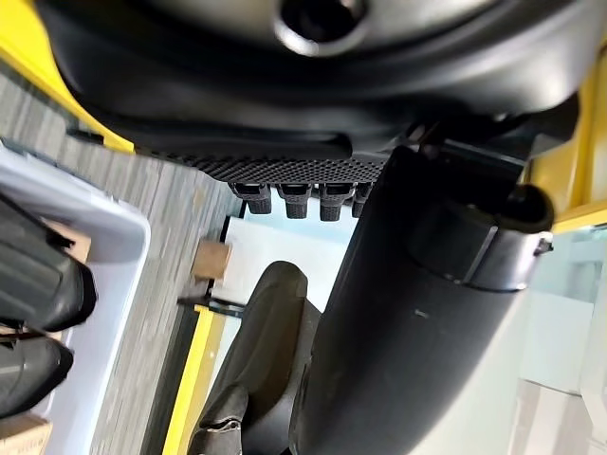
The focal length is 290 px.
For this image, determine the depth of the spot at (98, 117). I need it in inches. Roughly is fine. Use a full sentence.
The spot at (98, 117) has a depth from the camera of 2 in.
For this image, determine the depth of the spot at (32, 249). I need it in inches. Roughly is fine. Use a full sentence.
The spot at (32, 249) has a depth from the camera of 15 in.
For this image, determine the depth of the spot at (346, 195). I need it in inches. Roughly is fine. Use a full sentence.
The spot at (346, 195) has a depth from the camera of 6 in.
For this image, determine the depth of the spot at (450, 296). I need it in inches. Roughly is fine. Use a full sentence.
The spot at (450, 296) has a depth from the camera of 2 in.
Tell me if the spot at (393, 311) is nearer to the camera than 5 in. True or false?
true
